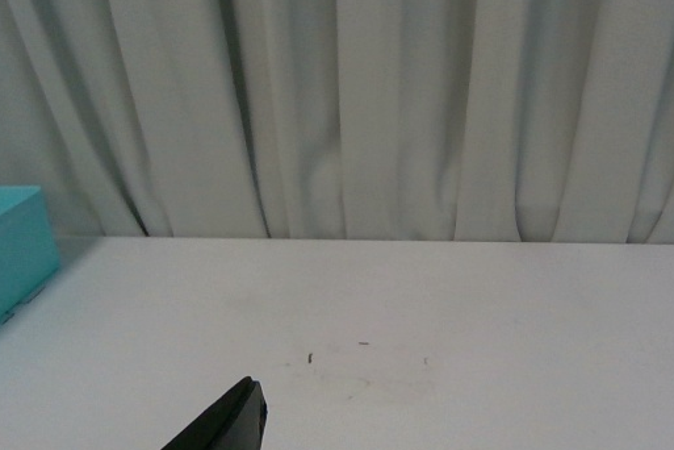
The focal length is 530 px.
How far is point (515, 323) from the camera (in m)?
0.545
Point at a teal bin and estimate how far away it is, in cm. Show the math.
Location: (19, 270)
Endpoints: (23, 187), (23, 300)
Apparent size = 300 - 187 = 113 px
True size: about 12.4 cm
Distance from the camera = focal length * true size / apparent size = 530 * 12.4 / 113 = 58.2 cm
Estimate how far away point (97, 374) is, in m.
0.479
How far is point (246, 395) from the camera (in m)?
0.093
